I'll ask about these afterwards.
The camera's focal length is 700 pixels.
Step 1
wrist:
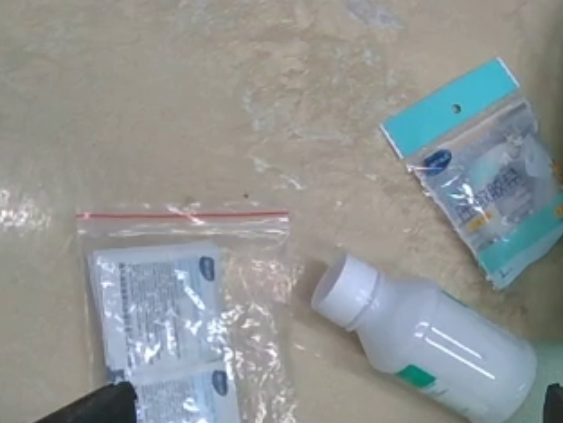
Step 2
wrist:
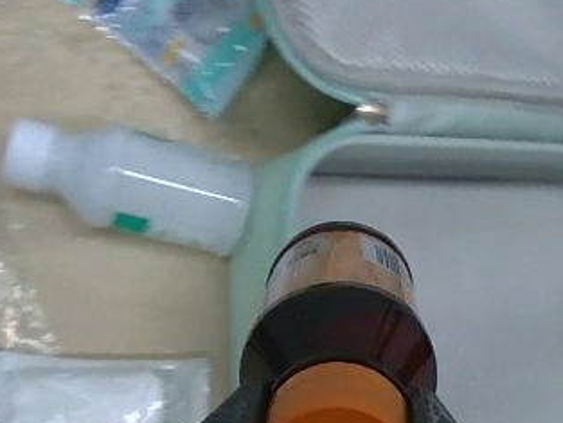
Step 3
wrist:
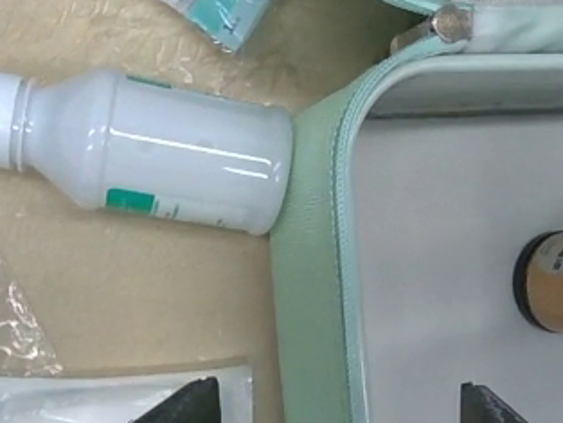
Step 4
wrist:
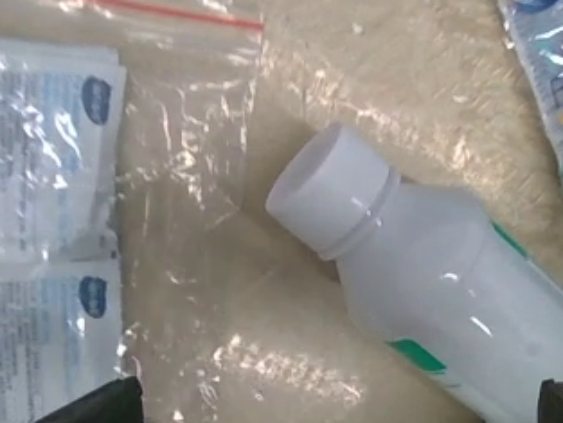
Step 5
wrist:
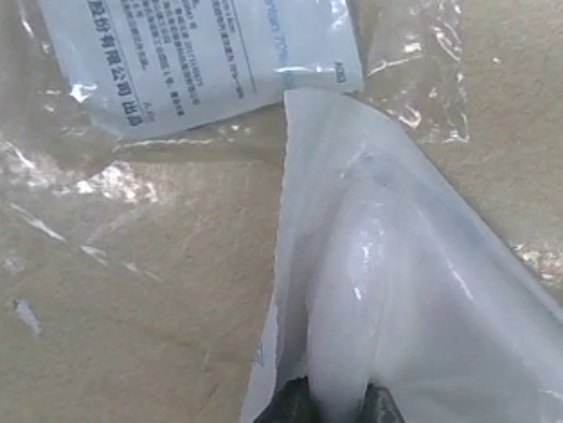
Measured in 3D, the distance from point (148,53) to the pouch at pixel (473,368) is 86 mm.
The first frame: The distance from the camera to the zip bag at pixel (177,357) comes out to 292 mm.
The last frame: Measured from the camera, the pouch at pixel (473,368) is 139 mm away.
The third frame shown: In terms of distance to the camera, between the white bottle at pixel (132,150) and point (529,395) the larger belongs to point (529,395).
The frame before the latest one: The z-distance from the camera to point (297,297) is 202 mm.
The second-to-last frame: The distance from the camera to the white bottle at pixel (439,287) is 162 mm.
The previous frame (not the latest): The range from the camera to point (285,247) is 199 mm.
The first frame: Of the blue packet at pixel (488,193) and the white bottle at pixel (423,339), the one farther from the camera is the blue packet.
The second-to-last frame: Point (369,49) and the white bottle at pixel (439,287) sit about 71 mm from each other.
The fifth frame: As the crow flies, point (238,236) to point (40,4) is 53 mm.
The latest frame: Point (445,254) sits 134 mm from the camera.
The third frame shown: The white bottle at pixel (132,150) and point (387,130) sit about 105 mm from each other.
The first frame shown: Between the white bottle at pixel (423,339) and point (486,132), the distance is 120 mm.
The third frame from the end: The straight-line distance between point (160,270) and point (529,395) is 166 mm.
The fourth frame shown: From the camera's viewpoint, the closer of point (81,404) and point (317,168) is point (81,404).
